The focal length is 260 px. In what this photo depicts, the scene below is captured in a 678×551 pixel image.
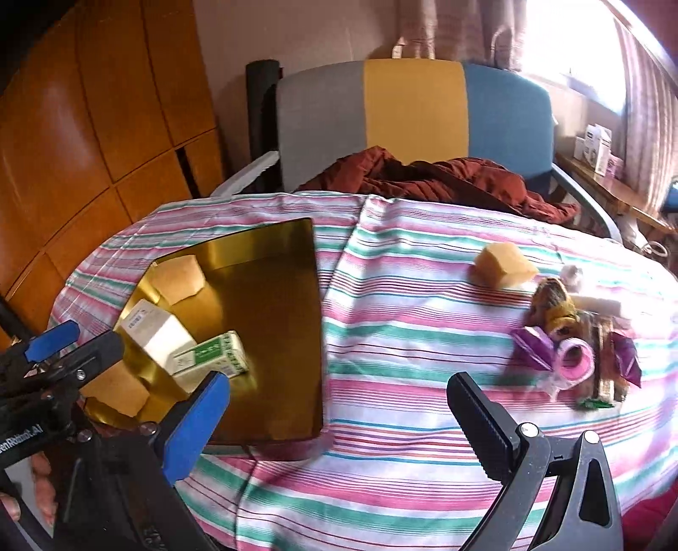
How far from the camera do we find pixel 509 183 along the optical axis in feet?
1.527

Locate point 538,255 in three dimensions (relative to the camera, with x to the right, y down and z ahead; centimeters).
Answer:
(31.5, -6.5, 31.6)

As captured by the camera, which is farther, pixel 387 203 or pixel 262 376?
pixel 387 203

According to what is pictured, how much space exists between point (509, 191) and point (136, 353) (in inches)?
30.31

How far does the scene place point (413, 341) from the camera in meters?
0.245

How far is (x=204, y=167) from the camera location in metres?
1.110

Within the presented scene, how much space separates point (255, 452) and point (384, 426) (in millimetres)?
102

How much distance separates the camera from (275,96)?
0.833m

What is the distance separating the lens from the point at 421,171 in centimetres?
53.6

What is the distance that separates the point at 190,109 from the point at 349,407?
147.4cm

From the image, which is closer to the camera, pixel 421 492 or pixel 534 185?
pixel 421 492

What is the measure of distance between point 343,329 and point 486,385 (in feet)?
0.511

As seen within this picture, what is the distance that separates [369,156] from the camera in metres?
0.575

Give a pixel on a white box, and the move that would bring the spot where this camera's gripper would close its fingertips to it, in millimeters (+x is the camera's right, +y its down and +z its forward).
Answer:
(155, 334), offset (-188, 2, 89)

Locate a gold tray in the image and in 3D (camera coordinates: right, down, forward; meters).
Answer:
(276,305), at (-0.073, 0.010, 0.304)

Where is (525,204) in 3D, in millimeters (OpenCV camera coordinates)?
(440, -218, 467)

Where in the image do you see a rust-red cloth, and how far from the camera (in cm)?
(432, 178), 52.3 cm

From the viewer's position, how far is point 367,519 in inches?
5.38

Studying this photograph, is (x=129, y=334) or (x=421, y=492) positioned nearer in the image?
(x=421, y=492)

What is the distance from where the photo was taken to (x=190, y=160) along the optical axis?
1.005 metres
